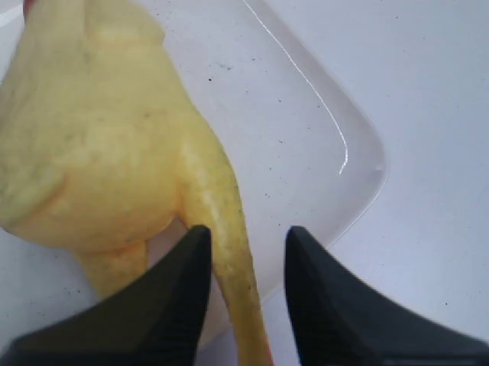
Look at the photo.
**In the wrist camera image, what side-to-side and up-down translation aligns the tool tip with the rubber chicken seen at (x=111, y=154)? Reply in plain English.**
The in-plane displacement between the gripper axis and the rubber chicken seen at (x=111, y=154) amounts to 4.2 centimeters to the left and 3.7 centimeters up.

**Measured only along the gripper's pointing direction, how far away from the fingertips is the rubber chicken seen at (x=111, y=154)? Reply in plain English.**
In the pointing direction, the distance still to close between the jaws and the rubber chicken seen at (x=111, y=154) is 0.9 centimeters.

